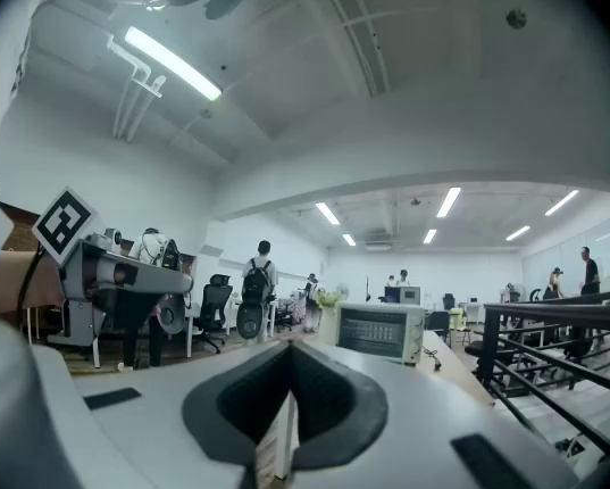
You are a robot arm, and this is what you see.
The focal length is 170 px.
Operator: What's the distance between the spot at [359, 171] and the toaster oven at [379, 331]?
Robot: 152 cm
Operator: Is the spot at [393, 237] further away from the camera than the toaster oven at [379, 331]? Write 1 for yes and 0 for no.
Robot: 1
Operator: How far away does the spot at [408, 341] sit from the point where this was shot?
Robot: 63 cm
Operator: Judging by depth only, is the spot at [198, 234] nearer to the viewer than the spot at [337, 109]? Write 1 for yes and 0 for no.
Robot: 0
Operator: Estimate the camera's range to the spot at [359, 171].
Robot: 168 cm
